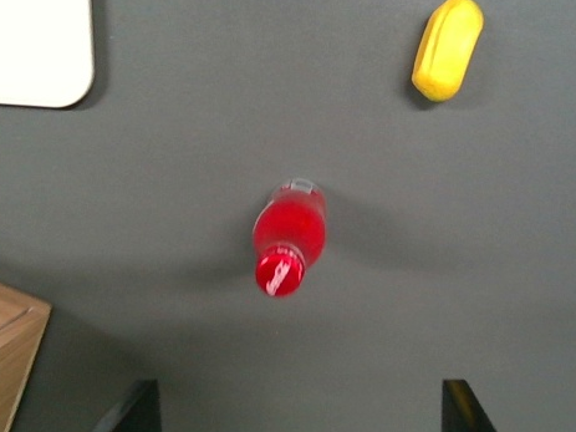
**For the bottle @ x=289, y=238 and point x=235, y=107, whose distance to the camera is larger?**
point x=235, y=107

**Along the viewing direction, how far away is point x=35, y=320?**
18.0 in

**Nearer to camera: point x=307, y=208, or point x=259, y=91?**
point x=307, y=208

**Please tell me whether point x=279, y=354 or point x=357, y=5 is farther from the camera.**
point x=279, y=354

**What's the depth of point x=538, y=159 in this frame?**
16.6 in

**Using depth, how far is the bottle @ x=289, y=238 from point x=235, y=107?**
7.0 in

